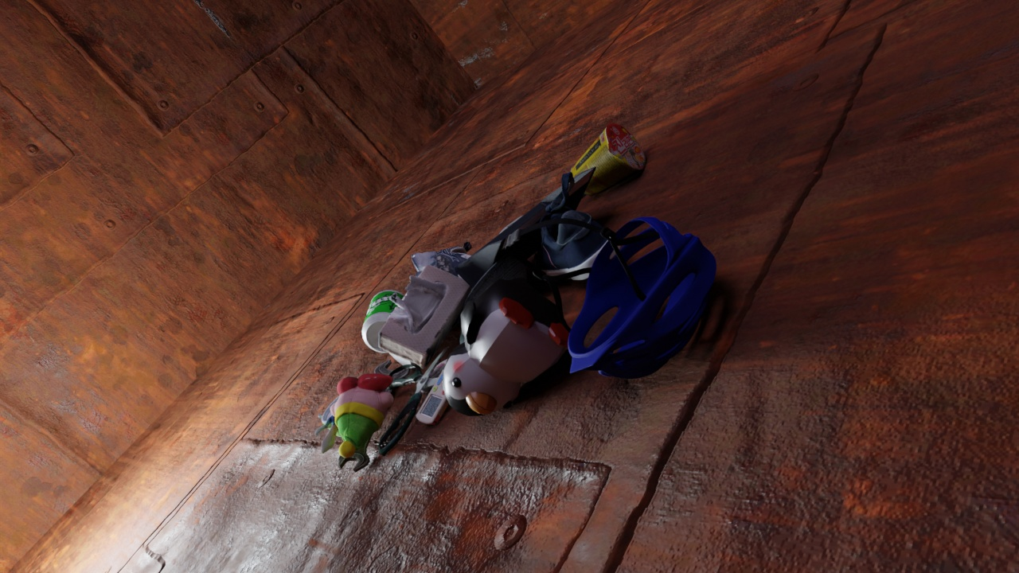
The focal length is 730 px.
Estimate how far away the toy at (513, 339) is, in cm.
95.8
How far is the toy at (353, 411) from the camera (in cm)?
114.8
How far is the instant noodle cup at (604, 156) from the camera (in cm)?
132.9
